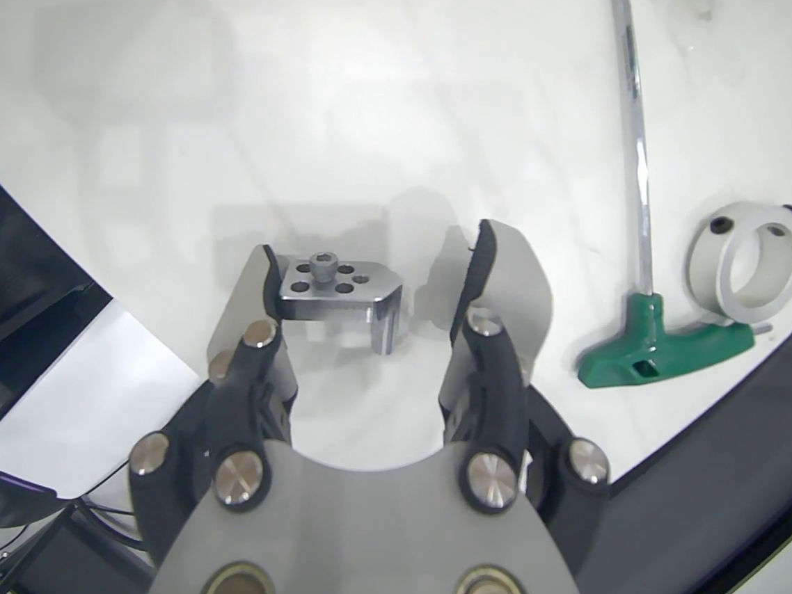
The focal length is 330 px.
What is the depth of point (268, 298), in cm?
9.5
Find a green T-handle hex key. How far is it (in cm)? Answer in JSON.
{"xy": [640, 230], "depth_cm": 13.1}
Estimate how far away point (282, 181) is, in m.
0.122
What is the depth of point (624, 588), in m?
0.422
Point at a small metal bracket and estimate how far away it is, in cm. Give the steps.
Pixel: (338, 298)
Endpoints: (285, 274), (398, 316)
Apparent size = √((398 - 285)² + (316 - 274)²) = 121 px
Physical size ≈ 3.9 cm
Distance from the camera = focal length × physical size / apparent size = 330 × 3.9 / 121 = 10.6 cm
